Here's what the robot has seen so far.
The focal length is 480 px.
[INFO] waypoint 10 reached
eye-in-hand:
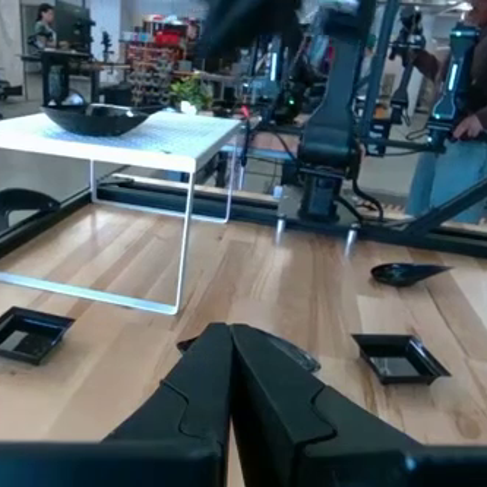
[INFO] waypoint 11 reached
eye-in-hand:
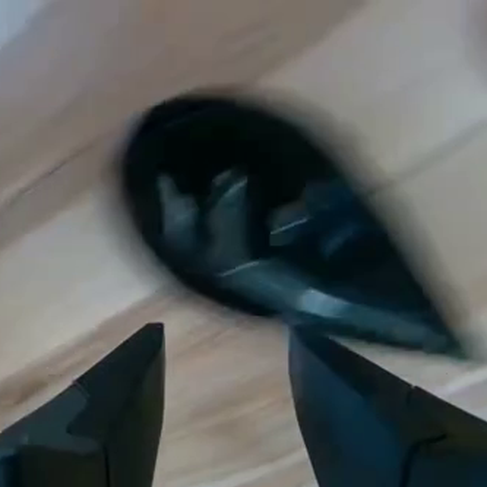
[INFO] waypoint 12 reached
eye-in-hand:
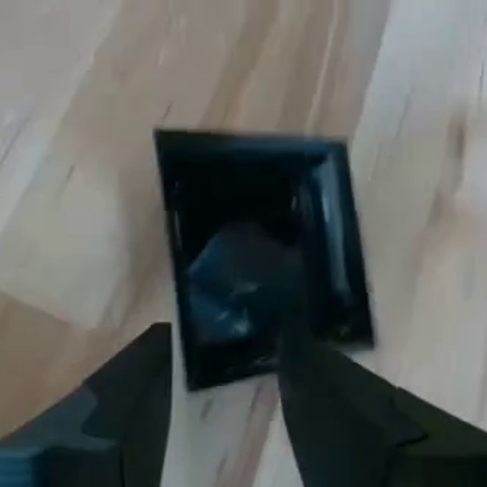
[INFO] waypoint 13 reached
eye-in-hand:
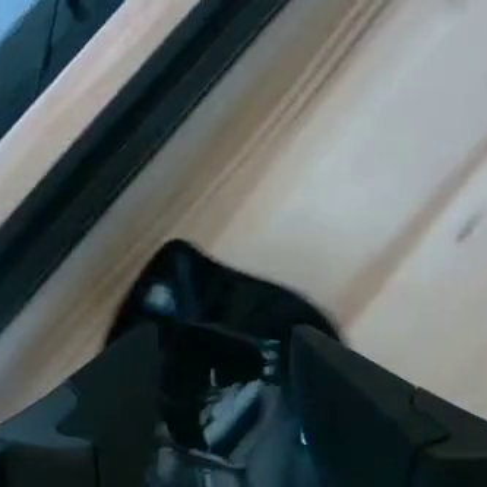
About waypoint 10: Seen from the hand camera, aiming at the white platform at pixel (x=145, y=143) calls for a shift up.
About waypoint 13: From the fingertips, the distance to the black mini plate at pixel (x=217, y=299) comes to 5.1 cm.
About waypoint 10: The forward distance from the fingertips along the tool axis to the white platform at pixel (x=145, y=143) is 37.3 cm.
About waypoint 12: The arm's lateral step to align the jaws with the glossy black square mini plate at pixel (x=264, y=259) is 1.0 cm right.
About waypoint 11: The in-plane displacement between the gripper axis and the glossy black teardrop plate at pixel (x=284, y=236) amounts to 1.3 cm right and 2.2 cm up.
